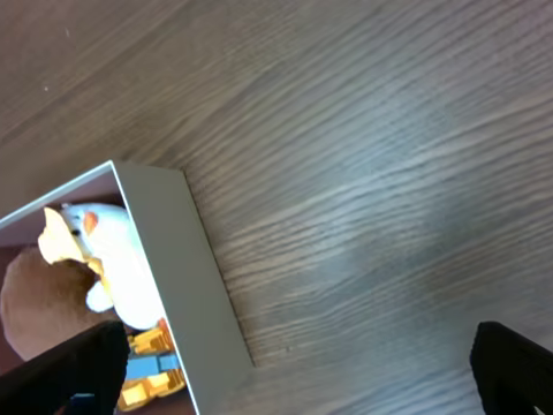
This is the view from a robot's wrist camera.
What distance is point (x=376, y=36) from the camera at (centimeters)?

30.1 cm

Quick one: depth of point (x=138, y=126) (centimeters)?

37.7 cm

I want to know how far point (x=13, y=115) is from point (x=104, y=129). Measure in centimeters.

12.9 cm

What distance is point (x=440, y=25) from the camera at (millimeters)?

285 mm

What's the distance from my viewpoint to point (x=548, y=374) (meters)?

0.064 m

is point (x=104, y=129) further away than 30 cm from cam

Yes

